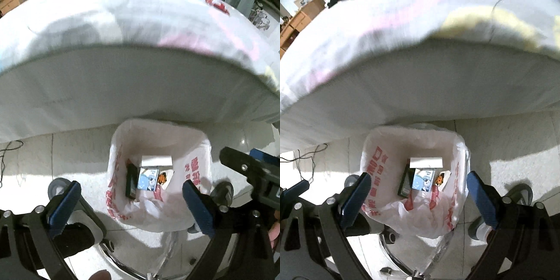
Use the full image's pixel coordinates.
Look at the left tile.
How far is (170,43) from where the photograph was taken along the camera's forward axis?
3.53 inches

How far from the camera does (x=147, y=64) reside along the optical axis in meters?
0.115

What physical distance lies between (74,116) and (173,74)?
0.560 feet

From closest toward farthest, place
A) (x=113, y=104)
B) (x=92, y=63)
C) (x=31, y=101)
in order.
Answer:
(x=92, y=63), (x=31, y=101), (x=113, y=104)

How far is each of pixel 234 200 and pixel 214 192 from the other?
0.185 metres

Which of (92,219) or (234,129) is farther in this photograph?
(234,129)

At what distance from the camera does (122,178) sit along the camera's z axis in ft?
1.199

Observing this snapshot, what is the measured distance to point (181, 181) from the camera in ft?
1.258

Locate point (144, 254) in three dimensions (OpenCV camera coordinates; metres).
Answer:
(0.027, 0.455, 0.381)

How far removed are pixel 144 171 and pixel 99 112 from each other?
0.273 meters

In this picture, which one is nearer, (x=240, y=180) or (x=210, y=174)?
(x=210, y=174)

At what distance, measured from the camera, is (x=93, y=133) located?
48.2 cm

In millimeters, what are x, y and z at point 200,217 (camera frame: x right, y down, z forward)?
(42, 52, 72)

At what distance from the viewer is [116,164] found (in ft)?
0.918

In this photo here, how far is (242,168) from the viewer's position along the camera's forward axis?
8.9 cm

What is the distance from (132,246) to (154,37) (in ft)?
1.909

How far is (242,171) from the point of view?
0.293ft
